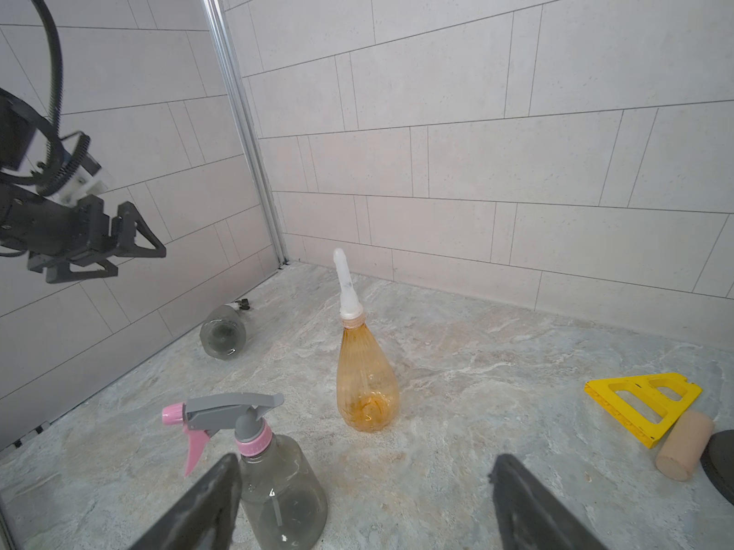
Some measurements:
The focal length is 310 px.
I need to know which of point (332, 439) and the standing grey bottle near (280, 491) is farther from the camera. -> Point (332, 439)
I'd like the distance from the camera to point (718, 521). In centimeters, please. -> About 29.9cm
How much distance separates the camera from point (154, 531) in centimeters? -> About 6.4cm
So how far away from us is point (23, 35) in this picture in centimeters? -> About 51.5cm
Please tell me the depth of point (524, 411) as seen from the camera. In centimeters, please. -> About 43.0cm
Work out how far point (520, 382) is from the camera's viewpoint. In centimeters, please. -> About 47.1cm
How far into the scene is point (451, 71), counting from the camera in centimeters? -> About 53.0cm
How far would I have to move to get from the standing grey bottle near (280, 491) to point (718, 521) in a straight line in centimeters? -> About 44.1cm
